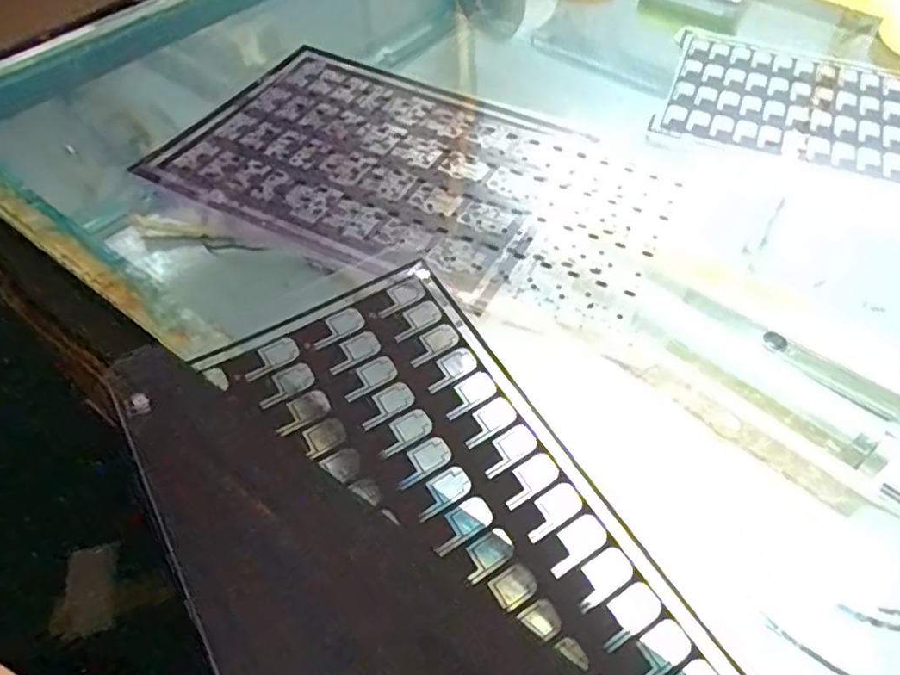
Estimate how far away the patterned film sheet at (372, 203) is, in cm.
41.4
